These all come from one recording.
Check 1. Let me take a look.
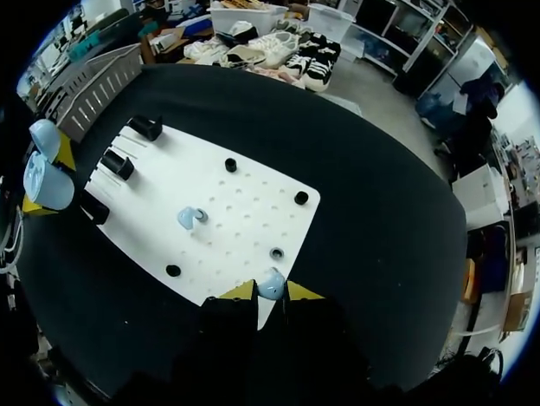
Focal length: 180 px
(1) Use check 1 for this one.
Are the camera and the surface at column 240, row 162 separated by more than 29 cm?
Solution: nope
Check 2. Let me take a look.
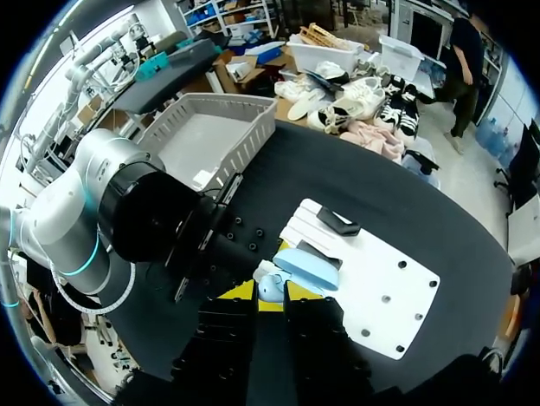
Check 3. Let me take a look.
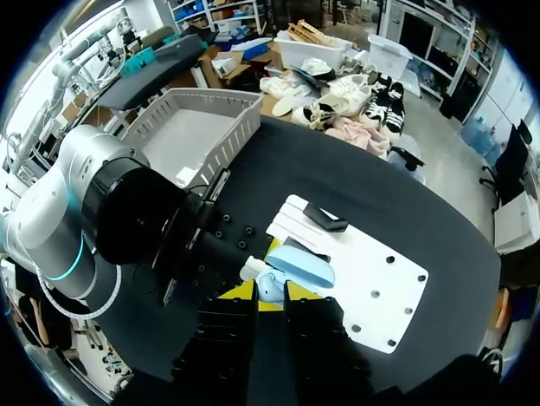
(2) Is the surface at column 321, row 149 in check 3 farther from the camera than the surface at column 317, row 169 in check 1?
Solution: yep
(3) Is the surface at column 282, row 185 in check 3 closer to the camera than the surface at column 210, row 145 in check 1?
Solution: nope
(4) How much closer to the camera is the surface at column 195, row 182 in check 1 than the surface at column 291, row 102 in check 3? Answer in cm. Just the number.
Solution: 55.0
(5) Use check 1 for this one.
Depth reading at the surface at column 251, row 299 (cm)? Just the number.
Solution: 8.9
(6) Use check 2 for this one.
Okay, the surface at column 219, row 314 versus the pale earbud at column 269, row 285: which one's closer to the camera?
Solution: surface at column 219, row 314
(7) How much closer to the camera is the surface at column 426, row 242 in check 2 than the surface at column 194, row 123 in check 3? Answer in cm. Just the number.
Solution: 20.4
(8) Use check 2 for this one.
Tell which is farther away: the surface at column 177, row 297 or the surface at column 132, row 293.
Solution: surface at column 132, row 293
